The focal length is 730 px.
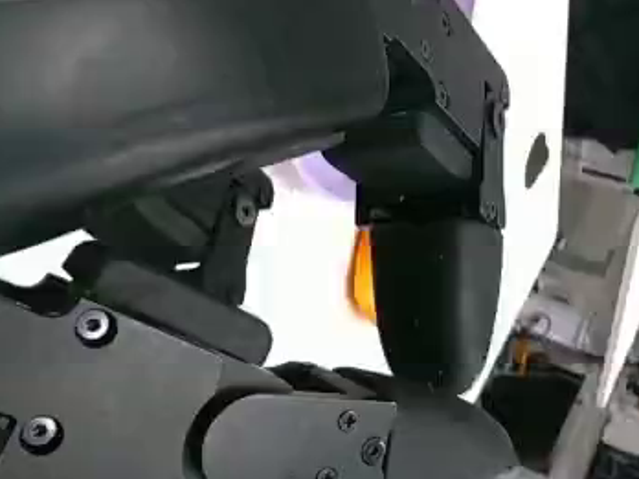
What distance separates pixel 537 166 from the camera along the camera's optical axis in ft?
2.292

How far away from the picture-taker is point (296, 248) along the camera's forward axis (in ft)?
1.235

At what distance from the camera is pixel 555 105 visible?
698 millimetres

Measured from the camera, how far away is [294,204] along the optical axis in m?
0.366

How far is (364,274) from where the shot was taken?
423mm

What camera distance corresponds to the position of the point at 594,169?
1.015 meters

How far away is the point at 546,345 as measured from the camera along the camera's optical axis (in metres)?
2.338

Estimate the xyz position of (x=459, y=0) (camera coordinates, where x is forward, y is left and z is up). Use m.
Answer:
(0.417, -0.080, 0.135)

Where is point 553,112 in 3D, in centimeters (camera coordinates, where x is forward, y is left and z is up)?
(70.0, -22.8, 12.4)

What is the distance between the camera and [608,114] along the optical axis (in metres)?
0.951

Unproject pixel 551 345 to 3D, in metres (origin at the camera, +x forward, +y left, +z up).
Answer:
(2.328, -0.772, -0.354)

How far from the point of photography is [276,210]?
353 mm
